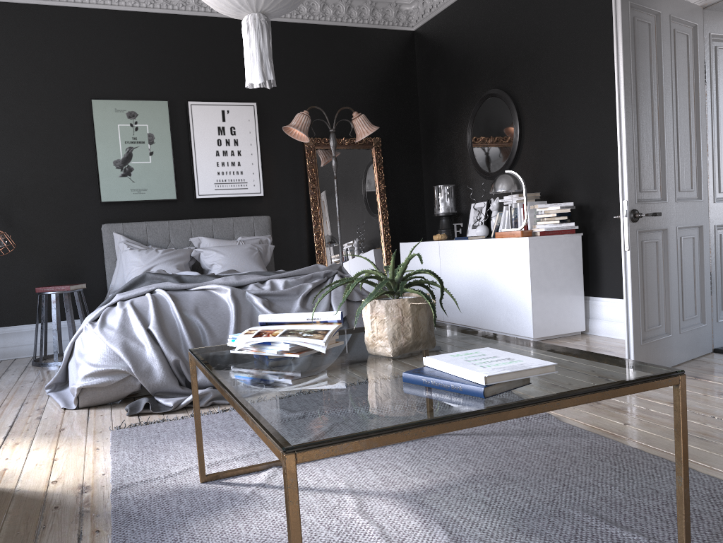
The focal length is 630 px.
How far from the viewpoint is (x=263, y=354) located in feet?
7.04

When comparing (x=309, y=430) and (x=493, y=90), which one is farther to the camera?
(x=493, y=90)

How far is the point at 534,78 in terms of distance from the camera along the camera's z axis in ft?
19.3

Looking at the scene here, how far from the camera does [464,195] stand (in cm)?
716

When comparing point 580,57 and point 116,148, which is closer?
point 580,57

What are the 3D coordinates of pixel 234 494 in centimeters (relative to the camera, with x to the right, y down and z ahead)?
(-50, 82, 245)

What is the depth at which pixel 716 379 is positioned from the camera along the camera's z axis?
12.1 feet

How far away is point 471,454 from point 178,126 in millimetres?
5420

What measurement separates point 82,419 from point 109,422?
0.22 meters

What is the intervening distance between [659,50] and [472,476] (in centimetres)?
299

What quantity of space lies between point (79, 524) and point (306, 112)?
517 centimetres

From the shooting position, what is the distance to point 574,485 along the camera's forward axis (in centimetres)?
231

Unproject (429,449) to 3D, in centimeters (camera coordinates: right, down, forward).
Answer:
(31, 74, 281)

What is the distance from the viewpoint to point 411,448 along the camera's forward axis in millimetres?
2831

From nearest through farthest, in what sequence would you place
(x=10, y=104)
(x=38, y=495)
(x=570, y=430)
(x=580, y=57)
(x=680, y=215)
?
(x=38, y=495), (x=570, y=430), (x=680, y=215), (x=580, y=57), (x=10, y=104)

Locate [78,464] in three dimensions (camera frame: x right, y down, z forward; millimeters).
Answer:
(-1332, 848, 2950)

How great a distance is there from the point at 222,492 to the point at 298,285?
2.33 meters

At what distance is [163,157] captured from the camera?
22.2ft

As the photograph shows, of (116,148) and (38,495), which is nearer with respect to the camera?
(38,495)

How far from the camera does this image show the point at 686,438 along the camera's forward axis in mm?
1655

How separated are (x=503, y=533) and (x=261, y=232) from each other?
5.51 meters

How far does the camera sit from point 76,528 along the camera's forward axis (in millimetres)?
2257

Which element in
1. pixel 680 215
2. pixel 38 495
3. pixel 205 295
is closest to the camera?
pixel 38 495
